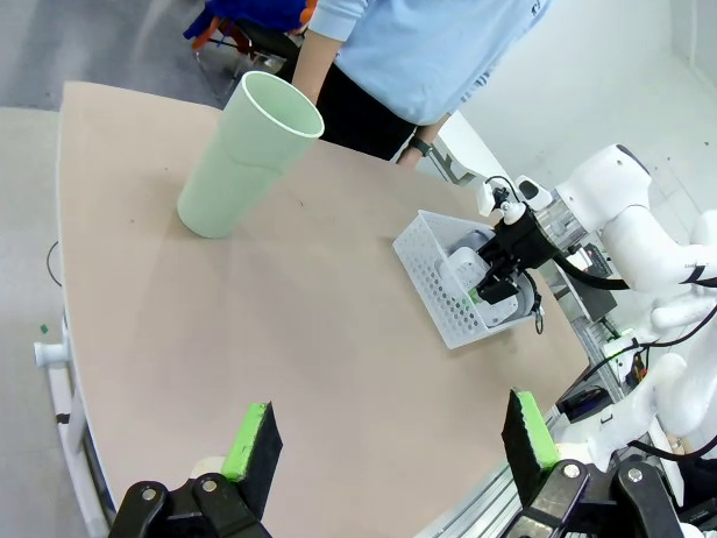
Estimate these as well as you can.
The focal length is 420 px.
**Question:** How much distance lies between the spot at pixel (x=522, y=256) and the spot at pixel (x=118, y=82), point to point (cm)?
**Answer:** 194.7

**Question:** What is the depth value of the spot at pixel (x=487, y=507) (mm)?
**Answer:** 536

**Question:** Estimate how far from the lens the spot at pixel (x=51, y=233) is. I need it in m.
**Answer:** 1.090

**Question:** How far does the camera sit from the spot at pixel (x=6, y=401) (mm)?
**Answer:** 761

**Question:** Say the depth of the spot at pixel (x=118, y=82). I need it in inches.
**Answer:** 64.9

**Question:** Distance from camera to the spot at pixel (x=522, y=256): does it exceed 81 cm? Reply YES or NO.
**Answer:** NO

